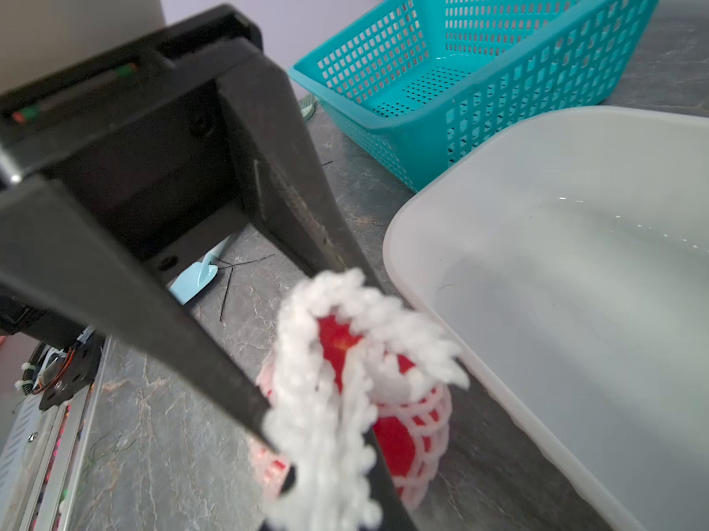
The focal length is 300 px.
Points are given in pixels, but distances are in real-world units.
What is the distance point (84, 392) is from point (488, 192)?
46.1cm

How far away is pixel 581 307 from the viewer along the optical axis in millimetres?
182

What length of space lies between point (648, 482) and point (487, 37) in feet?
1.419

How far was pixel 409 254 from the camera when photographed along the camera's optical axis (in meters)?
0.193

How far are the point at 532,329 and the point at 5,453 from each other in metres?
0.548

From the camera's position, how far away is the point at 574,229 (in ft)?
0.690

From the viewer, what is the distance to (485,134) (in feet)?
0.752

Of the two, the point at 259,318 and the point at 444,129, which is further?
the point at 259,318

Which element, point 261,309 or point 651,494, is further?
point 261,309

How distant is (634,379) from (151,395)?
36.4cm

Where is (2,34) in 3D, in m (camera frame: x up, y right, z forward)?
(0.046, -0.076, 0.057)

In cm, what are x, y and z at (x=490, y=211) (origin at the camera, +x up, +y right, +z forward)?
(3.8, 10.0, 22.7)

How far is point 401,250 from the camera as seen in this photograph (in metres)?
0.189

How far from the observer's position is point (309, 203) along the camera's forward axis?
0.078 meters

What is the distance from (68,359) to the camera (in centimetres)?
36.3

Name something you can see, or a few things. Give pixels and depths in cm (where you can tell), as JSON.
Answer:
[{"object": "red apple", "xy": [395, 442], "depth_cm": 8.2}, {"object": "white foam net", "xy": [321, 413]}, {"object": "white tub", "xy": [598, 275], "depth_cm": 18.8}]

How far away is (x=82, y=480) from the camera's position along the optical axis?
253 millimetres
